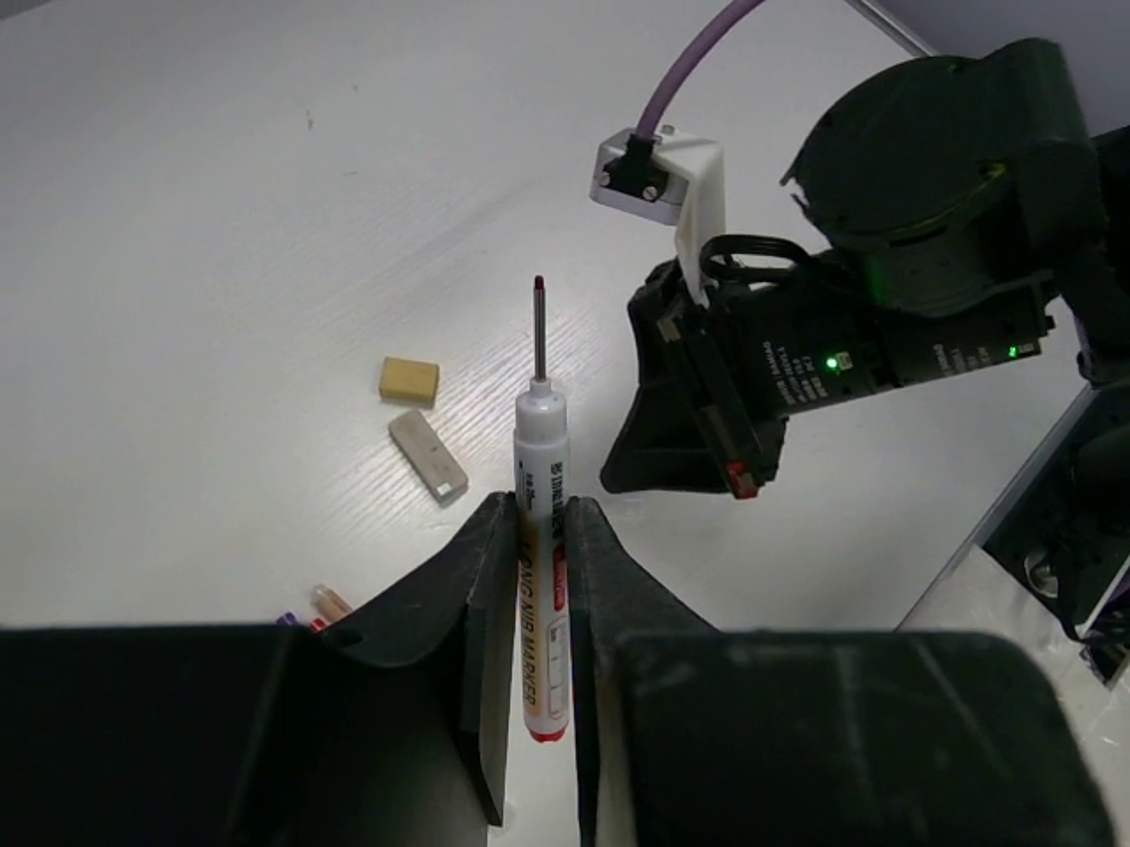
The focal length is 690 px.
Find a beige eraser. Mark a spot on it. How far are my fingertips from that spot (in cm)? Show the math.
Where the fingertips would meet: pixel (542, 508), depth ~ 14.9 cm
Beige eraser: pixel (410, 380), depth ~ 40.8 cm
Forward = object depth - fingertip depth = 40.8 - 14.9 = 25.9 cm
Right of the fingertips ~ -8.8 cm
Down from the fingertips ~ -4.8 cm
Distance = sqrt(forward**2 + right**2 + down**2) = sqrt(25.9**2 + (-8.8)**2 + (-4.8)**2) = 27.8 cm
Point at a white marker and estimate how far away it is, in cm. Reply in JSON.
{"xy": [539, 410], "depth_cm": 13.4}
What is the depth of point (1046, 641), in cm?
41.7
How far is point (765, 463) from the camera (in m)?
0.29
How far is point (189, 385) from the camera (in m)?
0.40
